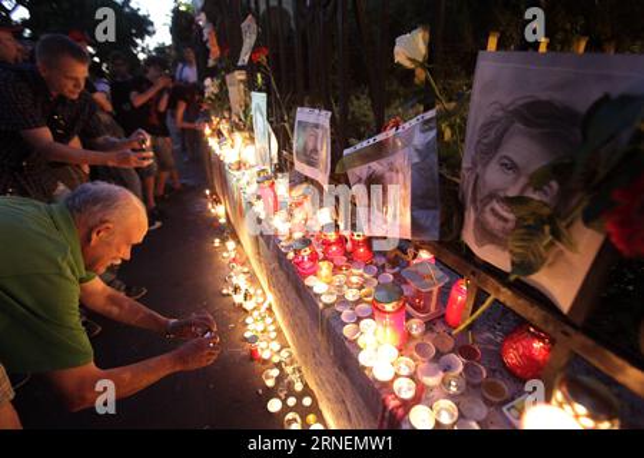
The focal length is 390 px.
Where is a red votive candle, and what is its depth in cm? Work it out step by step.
Location: (457, 304)
Edge pixels: (451, 327), (461, 279)
Apparent size = √((461 − 451)² + (327 − 279)²) = 49 px
True size ≈ 11.4 cm
Distance from the camera = focal length × true size ÷ apparent size = 390 × 11.4 ÷ 49 = 90.7 cm
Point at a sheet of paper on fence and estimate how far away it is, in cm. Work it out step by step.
Location: (401, 178)
Edge pixels: (399, 126), (399, 236)
Apparent size = 236 − 126 = 110 px
True size ≈ 25.8 cm
Distance from the camera = focal length × true size ÷ apparent size = 390 × 25.8 ÷ 110 = 91.5 cm
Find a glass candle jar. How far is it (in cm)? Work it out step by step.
Location: (389, 315)
Edge pixels: (387, 285), (394, 345)
Apparent size = √((394 − 387)² + (345 − 285)²) = 60 px
True size ≈ 13.4 cm
Distance from the camera = focal length × true size ÷ apparent size = 390 × 13.4 ÷ 60 = 87.1 cm
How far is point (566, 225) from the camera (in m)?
0.606
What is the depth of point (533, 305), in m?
0.738
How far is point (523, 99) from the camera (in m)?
0.672
